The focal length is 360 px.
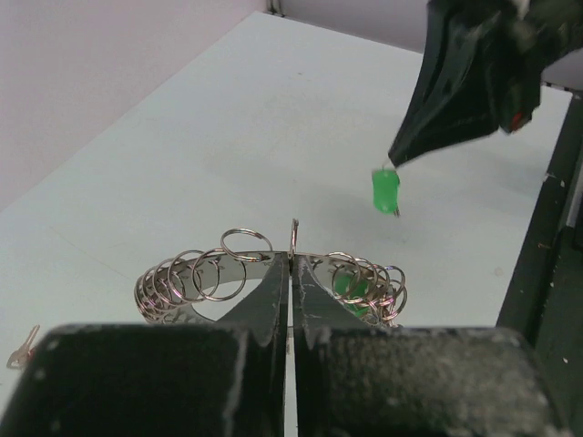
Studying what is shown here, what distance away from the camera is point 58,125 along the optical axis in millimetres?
585

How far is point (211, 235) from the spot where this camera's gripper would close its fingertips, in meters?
0.378

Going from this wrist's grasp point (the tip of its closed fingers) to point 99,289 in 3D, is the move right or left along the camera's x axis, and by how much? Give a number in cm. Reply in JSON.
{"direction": "left", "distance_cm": 26.0}

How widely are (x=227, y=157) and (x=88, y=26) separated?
0.982ft

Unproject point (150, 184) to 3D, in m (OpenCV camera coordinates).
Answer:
(-0.233, -0.060, 0.574)

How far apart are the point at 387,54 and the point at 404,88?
0.391 ft

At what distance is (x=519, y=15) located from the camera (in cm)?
20.2

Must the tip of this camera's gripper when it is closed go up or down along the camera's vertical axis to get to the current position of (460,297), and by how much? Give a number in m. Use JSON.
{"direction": "down", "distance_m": 0.075}

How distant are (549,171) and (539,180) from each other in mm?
29

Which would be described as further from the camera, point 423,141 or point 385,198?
point 385,198

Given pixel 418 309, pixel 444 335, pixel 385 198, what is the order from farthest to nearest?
1. pixel 418 309
2. pixel 385 198
3. pixel 444 335

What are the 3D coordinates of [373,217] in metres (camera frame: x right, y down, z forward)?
(0.111, -0.006, 0.506)

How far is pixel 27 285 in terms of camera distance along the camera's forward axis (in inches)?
19.10

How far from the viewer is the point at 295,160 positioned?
0.579m

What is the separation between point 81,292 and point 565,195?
0.690m

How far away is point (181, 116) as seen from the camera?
665 mm

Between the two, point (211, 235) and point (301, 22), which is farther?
point (301, 22)

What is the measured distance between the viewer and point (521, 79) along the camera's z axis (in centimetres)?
22.9

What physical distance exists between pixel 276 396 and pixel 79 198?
0.619m

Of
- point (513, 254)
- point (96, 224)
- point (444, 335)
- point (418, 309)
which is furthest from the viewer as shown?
point (96, 224)

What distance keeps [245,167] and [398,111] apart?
0.289 m

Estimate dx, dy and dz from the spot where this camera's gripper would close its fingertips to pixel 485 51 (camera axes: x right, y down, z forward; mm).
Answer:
(119, -121, 66)

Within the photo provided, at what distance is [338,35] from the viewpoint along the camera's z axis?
0.781 metres

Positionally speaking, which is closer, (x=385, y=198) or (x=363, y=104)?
(x=385, y=198)

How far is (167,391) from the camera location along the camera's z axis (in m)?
0.031

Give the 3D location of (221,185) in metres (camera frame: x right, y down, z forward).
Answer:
(-0.115, -0.057, 0.561)

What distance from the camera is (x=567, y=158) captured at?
0.545 metres
